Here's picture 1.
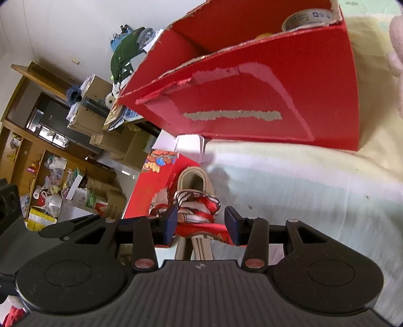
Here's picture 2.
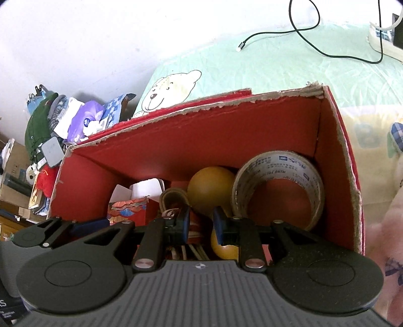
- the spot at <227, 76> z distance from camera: 33.3 centimetres
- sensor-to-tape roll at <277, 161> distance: 17.2 centimetres
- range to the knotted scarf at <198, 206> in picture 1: 18.8 centimetres
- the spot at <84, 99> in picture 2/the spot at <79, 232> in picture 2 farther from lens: the spot at <84, 99> in picture 2
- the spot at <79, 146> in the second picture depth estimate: 19.6 centimetres
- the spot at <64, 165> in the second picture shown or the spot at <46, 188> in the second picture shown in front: the spot at <64, 165> in the second picture shown
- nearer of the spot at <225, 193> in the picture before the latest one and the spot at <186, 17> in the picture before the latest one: the spot at <225, 193> in the picture before the latest one
